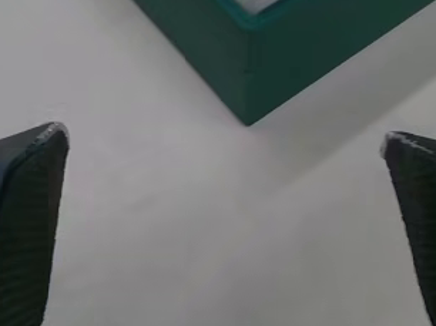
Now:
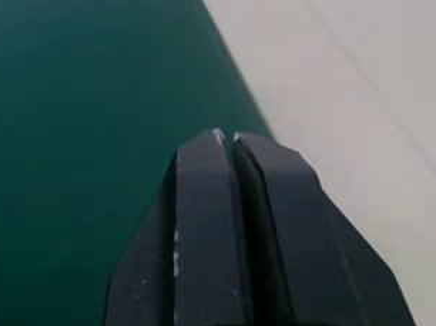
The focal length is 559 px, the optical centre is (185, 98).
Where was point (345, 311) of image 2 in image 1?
on the gripper
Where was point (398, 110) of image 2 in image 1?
out of view
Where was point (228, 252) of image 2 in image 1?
on the gripper
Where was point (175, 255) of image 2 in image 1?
on the gripper
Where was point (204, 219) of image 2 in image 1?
on the gripper
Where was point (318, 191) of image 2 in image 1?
on the gripper
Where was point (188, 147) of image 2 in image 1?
on the gripper
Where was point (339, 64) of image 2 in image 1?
out of view
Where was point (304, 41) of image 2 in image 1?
out of view
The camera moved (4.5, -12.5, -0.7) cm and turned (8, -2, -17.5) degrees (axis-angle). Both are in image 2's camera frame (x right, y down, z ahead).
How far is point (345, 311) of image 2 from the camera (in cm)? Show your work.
Match in image 1: it moves with the camera, so can't triangulate
Depth ~ 6.0 cm
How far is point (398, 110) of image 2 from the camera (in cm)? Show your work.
Match in image 1: out of view, so can't triangulate
Depth ~ 34.3 cm
